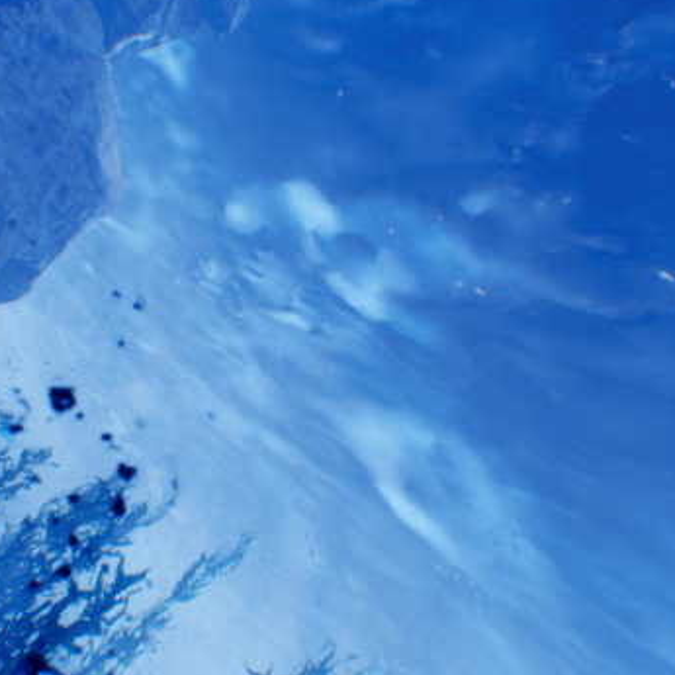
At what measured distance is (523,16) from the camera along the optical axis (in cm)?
909

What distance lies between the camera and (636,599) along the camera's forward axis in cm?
1268

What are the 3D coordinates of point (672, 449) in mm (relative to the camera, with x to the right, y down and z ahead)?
(5033, 1755, 10698)

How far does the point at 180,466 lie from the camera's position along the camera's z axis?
90.2 ft

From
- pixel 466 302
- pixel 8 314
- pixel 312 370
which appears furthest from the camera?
pixel 8 314

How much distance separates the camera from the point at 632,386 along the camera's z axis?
418 inches

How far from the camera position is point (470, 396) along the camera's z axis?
1307cm

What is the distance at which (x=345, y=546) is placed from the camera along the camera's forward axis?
19898 mm

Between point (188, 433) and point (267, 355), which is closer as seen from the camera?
point (267, 355)

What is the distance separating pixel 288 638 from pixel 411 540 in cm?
1447

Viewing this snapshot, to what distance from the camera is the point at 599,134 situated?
30.1 ft

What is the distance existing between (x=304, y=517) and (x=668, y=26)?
16773 millimetres

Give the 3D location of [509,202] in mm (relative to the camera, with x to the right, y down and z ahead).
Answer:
(2576, -2084, 10508)

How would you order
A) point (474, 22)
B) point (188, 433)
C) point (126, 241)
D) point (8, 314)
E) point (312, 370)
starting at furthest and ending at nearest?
point (8, 314)
point (188, 433)
point (126, 241)
point (312, 370)
point (474, 22)

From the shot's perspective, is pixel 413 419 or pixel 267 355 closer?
pixel 413 419

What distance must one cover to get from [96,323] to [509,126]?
21296 millimetres

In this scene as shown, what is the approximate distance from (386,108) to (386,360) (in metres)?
5.43

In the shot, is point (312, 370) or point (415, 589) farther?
point (415, 589)

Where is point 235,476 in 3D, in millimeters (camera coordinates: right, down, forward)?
(-3972, 5344, 23490)

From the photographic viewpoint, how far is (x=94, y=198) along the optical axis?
1171 cm

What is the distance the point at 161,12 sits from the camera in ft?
35.9

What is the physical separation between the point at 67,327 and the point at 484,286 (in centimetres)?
2437

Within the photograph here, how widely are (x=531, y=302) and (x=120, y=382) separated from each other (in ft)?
71.1
